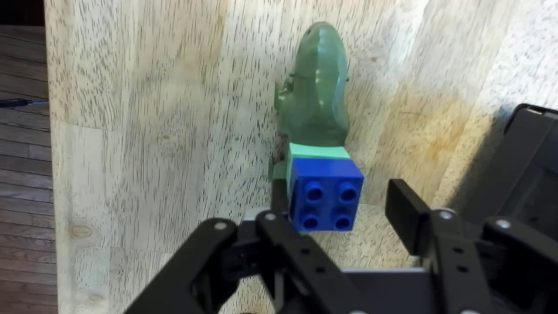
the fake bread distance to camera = Not in view.
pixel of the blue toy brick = (327, 192)
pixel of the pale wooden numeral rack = Not visible.
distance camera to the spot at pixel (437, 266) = 9.0 cm.
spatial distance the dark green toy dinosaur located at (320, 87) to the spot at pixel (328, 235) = 14.8 cm.
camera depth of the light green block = 17.6 cm.
